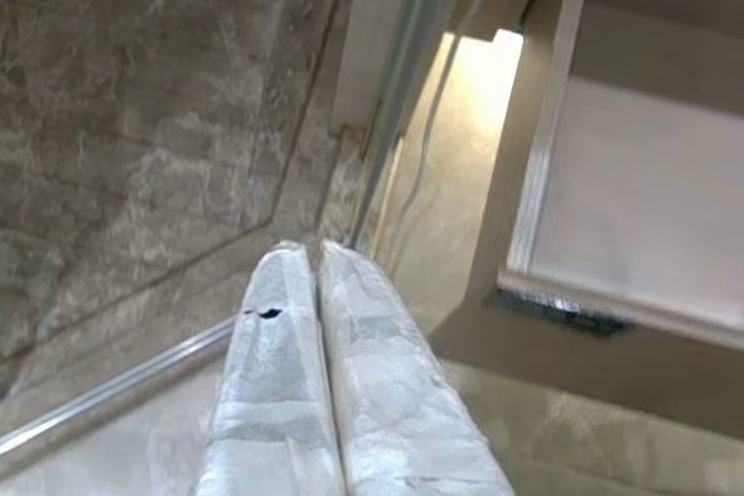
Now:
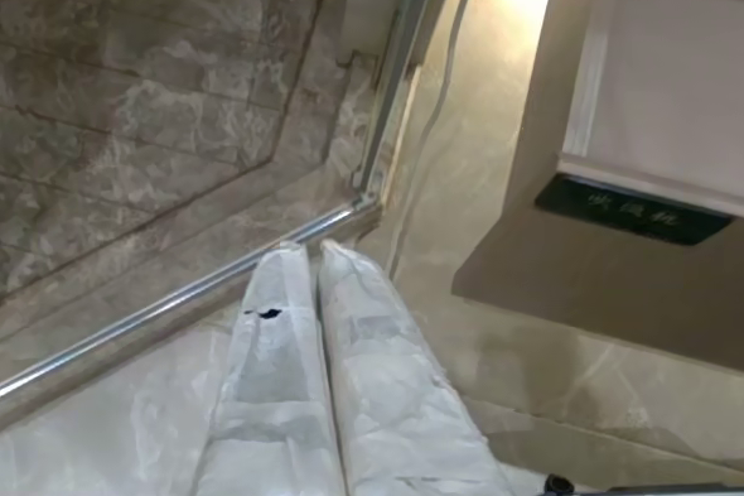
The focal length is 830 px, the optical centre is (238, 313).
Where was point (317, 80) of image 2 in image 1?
[311, 148]
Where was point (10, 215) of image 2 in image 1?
[38, 271]
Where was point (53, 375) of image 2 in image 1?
[79, 417]
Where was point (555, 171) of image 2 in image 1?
[496, 282]
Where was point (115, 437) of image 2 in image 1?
[132, 470]
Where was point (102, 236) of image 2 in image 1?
[120, 291]
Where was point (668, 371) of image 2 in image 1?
[621, 412]
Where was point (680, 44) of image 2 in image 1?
[622, 142]
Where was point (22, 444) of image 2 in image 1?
[50, 477]
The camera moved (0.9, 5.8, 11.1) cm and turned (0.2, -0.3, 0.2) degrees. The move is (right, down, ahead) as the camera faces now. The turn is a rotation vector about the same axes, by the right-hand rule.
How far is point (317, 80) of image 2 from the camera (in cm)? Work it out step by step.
Match in image 1: (311, 148)
Lens distortion: small
Without the rotation = (311, 148) rotated by (-0.2, 0.3, -0.2) degrees = (315, 151)
Shift in y = 151 - 80 = 71 px
Pixels from centre = 151 - 313 = -162 px
Depth = (focal length * move down - pixels from centre * move ahead) / shift = (830 * 5.8 - (-162) * 11.1) / 71 = (4814 - (-1798.2)) / 71 = 6612.2 / 71 = 93.1 cm
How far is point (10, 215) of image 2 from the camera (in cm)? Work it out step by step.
Match in image 1: (38, 271)
Lens distortion: small
Without the rotation = (38, 271) rotated by (-0.2, 0.3, -0.2) degrees = (42, 275)
Shift in y = 275 - 215 = 60 px
Pixels from centre = 275 - 313 = -38 px
Depth = (focal length * move down - pixels from centre * move ahead) / shift = (830 * 5.8 - (-38) * 11.1) / 60 = (4814 - (-421.8)) / 60 = 5235.8 / 60 = 87.3 cm
